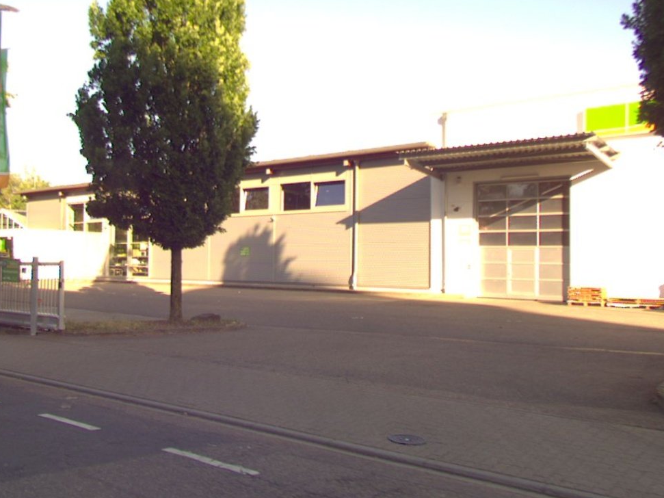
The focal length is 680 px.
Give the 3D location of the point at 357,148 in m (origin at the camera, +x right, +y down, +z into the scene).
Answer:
(1.18, -4.65, 32.92)

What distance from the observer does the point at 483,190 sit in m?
30.3

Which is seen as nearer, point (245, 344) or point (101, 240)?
point (245, 344)

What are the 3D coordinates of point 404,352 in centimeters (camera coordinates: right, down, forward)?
(123, 174, 1207)

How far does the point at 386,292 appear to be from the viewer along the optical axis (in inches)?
1228

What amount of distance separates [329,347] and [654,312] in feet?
39.9

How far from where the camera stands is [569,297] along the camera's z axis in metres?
26.4

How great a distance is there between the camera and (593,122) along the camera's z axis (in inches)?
1078

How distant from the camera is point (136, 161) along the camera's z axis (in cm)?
1533

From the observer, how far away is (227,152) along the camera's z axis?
16677 mm

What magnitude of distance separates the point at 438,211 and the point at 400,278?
11.7 ft

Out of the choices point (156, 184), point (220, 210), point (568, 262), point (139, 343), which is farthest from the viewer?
point (568, 262)

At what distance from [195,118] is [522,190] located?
23.2 metres

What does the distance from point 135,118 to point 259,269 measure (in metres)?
22.5

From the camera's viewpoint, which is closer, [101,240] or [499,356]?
[499,356]

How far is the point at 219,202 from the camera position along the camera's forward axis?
16411mm

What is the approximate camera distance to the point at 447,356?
1138cm

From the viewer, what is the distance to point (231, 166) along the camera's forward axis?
1672 cm

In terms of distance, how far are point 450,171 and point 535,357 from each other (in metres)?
20.1

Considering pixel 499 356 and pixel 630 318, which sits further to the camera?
pixel 630 318

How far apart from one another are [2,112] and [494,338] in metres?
13.0

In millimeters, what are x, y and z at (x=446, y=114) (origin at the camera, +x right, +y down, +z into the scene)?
(5012, -5761, 30832)

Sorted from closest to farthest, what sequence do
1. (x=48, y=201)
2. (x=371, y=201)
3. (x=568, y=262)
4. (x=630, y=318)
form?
(x=630, y=318)
(x=568, y=262)
(x=371, y=201)
(x=48, y=201)
